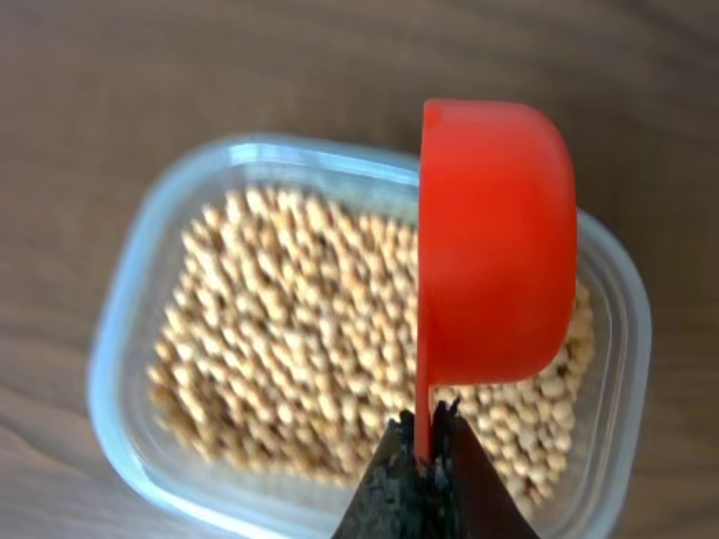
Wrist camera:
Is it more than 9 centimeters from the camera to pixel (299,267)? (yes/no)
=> Yes.
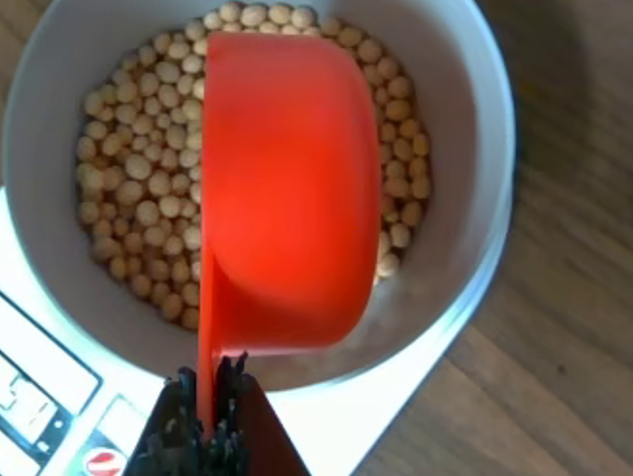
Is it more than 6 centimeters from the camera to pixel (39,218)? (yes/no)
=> Yes.
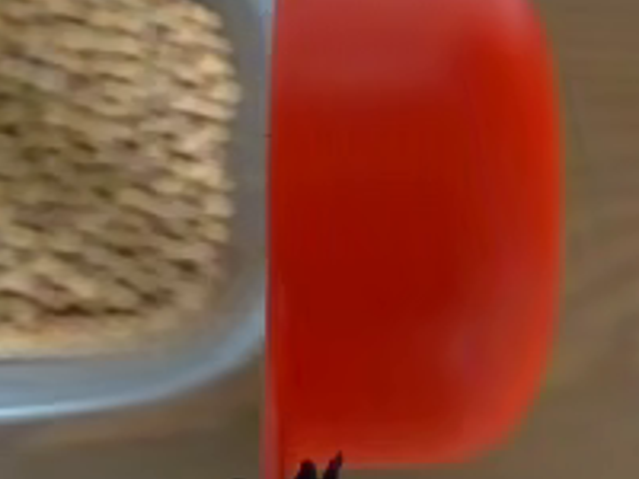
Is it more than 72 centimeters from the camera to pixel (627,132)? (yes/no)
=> No.
